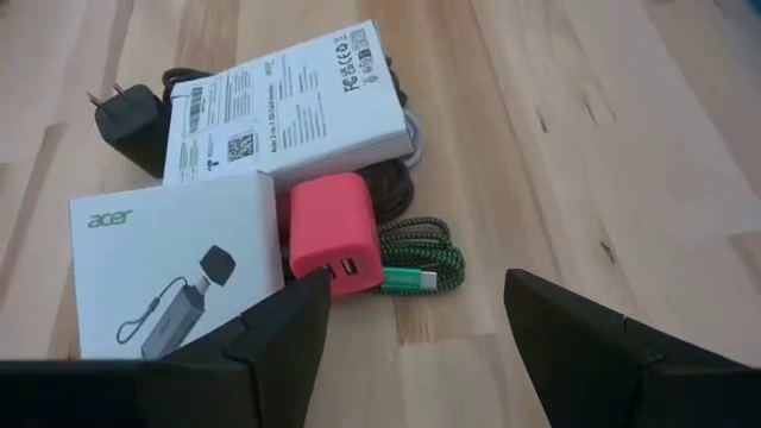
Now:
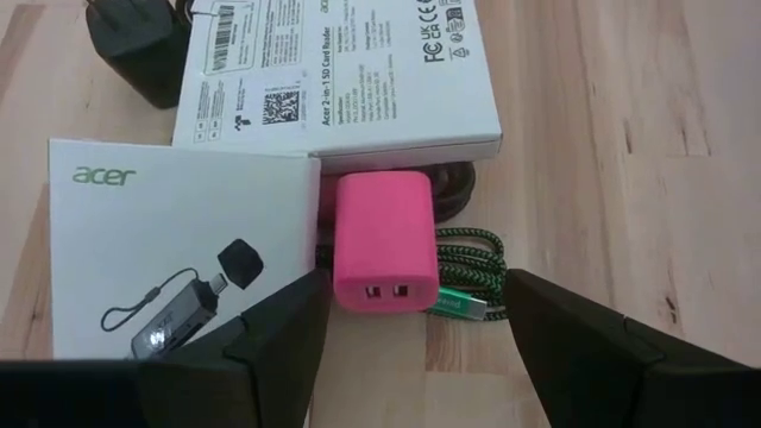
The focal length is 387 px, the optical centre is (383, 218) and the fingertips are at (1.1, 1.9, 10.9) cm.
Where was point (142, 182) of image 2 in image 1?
[137, 217]
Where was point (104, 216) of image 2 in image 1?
[112, 249]
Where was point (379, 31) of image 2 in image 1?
[309, 78]
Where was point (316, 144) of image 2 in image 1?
[268, 167]
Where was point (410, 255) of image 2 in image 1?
[348, 231]
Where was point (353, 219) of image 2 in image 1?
[303, 215]
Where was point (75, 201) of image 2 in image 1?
[91, 242]
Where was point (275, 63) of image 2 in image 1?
[234, 118]
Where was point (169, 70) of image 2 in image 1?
[158, 146]
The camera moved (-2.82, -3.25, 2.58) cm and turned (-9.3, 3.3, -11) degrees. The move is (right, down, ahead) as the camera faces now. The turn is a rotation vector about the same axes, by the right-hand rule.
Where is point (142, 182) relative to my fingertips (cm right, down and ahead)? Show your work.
Same point in image 1: (137, 217)
Lens distortion: small
Without the rotation = (137, 217) rotated by (9.3, -3.3, 11) degrees = (109, 100)
Disparity in y = 100 - 182 = -82 px
Pixels from centre = 100 - 218 = -118 px
Depth = (focal length * move down - pixels from centre * move ahead) / disparity = (387 * (-3.25) - (-118) * 2.58) / (-82) = (-1257.75 - (-304.44)) / (-82) = -953.31 / (-82) = 11.6 cm
Right of the camera = (x - centre x) * depth / focal length = (142 - 383) * 11.6 / 387 = -7.2 cm
Down from the camera = (y - centre y) * depth / focal length = (182 - 218) * 11.6 / 387 = -1.1 cm
Offset = (right, down, depth) - fingertips = (-7.2, -1.1, 11.6) - (1.1, 1.9, 10.9) = (-8.3, -3.0, 0.7) cm
Would closing now pinch that exact spot? no
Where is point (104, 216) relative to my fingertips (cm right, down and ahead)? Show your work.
Same point in image 1: (112, 249)
Lens distortion: small
Without the rotation = (112, 249) rotated by (9.3, -3.3, 11) degrees = (79, 129)
Disparity in y = 129 - 216 = -87 px
Pixels from centre = 129 - 218 = -89 px
Depth = (focal length * move down - pixels from centre * move ahead) / disparity = (387 * (-3.25) - (-89) * 2.58) / (-87) = (-1257.75 - (-229.62)) / (-87) = -1028.13 / (-87) = 11.8 cm
Right of the camera = (x - centre x) * depth / focal length = (104 - 383) * 11.8 / 387 = -8.5 cm
Down from the camera = (y - centre y) * depth / focal length = (216 - 218) * 11.8 / 387 = -0.1 cm
Offset = (right, down, depth) - fingertips = (-8.5, -0.1, 11.8) - (1.1, 1.9, 10.9) = (-9.6, -2.0, 0.9) cm
Would closing now pinch that exact spot? no
